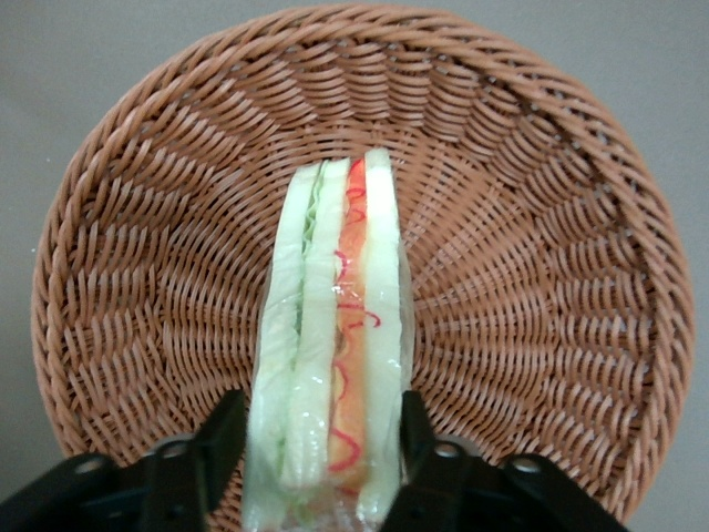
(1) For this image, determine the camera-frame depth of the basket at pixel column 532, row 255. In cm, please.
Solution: Estimated at 21.9 cm.
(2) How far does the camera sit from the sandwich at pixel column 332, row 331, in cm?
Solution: The depth is 14.3 cm.
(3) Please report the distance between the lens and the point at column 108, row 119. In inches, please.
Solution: 7.2 in.
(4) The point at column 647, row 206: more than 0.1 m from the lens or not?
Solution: yes
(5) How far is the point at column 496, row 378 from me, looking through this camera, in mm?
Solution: The depth is 229 mm.
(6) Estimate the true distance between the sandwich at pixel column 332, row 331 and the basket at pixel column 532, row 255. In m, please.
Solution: Approximately 0.127 m.
